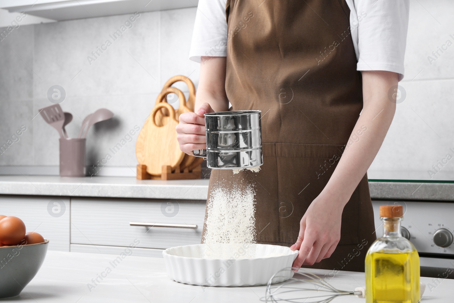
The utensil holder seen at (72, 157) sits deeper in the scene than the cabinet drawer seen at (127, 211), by 0.44 m.
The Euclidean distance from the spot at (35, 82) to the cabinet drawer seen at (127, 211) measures 0.94 m.
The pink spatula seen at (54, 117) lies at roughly 2.54 m from the camera.
